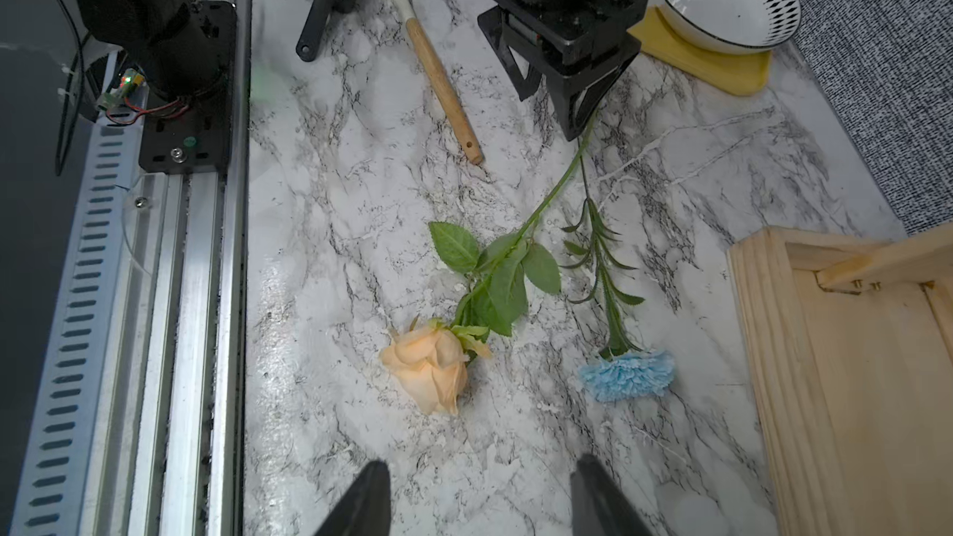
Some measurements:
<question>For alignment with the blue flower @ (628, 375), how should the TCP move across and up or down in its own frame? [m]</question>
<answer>right 0.111 metres, down 0.103 metres</answer>
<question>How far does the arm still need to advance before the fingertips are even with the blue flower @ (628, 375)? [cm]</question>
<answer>15.9 centimetres</answer>
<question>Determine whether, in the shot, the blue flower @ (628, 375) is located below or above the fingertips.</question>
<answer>above</answer>
